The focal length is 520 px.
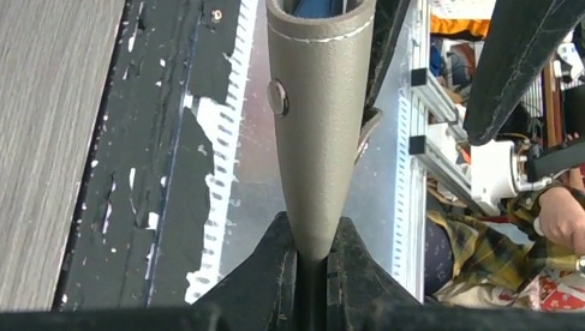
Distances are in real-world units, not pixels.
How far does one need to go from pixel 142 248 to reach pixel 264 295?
288mm

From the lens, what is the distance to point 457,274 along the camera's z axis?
3.340 feet

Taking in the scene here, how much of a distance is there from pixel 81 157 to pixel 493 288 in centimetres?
90.0

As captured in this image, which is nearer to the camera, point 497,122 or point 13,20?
point 497,122

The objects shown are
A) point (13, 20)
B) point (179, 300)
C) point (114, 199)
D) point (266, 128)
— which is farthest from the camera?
point (266, 128)

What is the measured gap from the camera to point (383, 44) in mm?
131

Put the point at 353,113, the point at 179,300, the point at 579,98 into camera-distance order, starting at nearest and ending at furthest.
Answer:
the point at 353,113
the point at 179,300
the point at 579,98

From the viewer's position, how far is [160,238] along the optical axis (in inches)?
14.36

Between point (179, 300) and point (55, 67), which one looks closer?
point (55, 67)

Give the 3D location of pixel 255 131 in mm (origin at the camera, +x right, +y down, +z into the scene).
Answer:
(-32, -31, 467)

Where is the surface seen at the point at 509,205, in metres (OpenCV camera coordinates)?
(0.457, 0.084, 1.065)

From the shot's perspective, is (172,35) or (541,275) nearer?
(172,35)

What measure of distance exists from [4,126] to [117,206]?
0.279 ft

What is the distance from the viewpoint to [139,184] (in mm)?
357

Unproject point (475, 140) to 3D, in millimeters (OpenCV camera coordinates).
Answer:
(53, -7, 148)

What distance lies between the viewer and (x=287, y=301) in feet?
0.301

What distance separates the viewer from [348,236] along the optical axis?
11.8 centimetres

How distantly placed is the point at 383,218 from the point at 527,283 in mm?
501

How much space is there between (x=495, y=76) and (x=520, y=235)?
1040 mm

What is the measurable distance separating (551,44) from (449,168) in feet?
2.552

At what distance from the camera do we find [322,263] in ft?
0.357

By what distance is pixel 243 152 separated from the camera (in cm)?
45.1

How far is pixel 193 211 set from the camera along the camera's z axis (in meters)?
0.396
